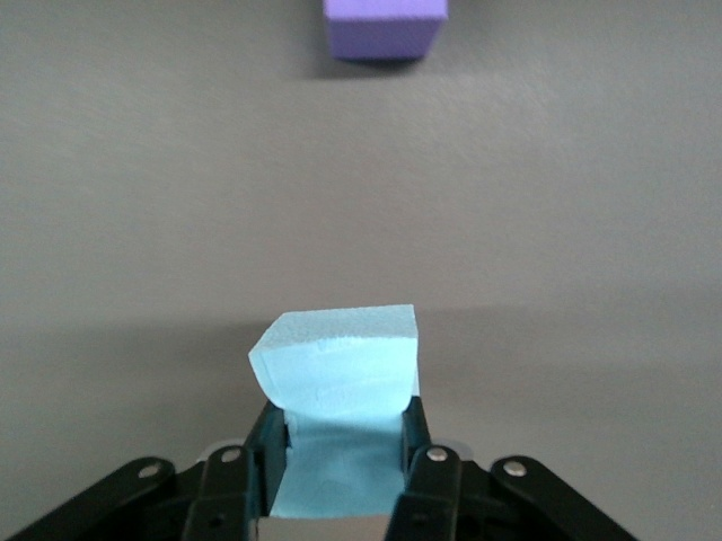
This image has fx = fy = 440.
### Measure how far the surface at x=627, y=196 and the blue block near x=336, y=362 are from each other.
0.257 metres.

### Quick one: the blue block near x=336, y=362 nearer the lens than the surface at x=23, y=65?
Yes.

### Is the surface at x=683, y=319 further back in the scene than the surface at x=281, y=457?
Yes.

